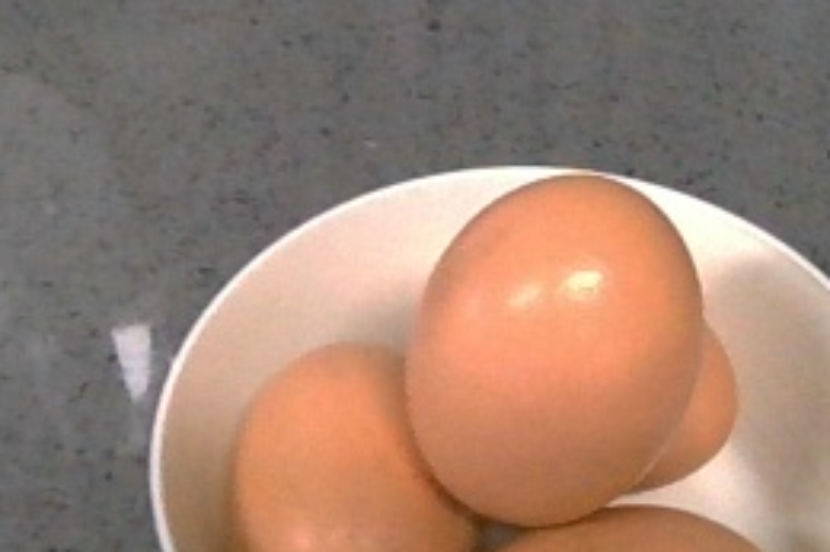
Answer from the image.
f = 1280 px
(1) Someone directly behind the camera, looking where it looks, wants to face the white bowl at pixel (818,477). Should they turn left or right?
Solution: right
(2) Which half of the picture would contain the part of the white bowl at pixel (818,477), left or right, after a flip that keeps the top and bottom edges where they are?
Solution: left
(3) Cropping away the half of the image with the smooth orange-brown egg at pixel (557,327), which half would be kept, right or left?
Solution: left
